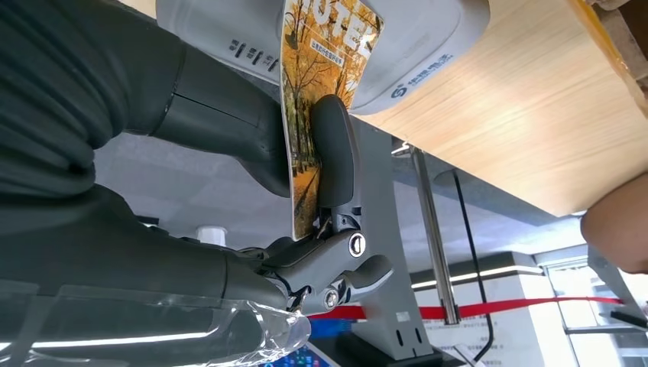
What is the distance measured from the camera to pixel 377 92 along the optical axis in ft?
0.583

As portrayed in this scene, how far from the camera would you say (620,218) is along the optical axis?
1.512ft

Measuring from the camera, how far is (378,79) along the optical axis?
0.553ft

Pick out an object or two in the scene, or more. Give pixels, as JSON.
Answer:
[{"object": "card", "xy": [302, 119]}]

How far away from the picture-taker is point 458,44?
0.503 feet

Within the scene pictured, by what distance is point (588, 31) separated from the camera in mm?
189

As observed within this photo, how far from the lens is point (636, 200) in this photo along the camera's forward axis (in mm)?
435

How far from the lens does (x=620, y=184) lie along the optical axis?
17.22 inches

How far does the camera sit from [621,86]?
0.777ft

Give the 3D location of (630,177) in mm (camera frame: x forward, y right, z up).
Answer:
(411, 387, 14)
